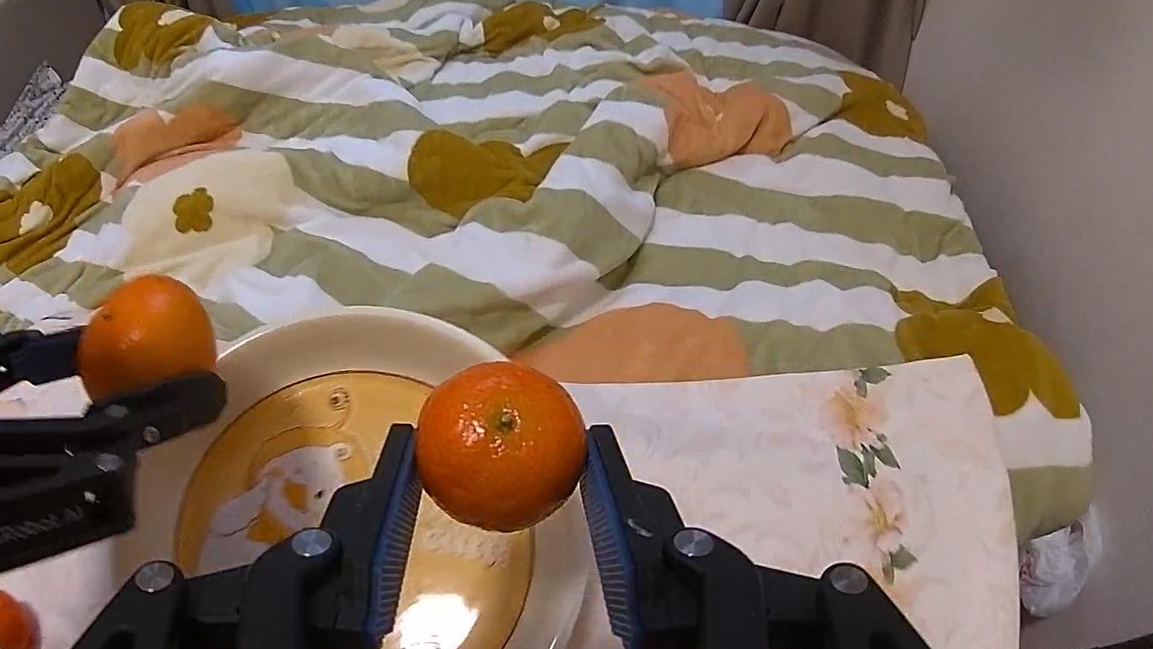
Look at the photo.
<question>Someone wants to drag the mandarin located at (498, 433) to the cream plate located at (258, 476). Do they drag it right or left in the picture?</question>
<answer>left</answer>
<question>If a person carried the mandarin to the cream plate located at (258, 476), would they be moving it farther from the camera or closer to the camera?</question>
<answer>farther</answer>
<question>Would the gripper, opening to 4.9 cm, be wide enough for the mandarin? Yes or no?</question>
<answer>Yes.</answer>
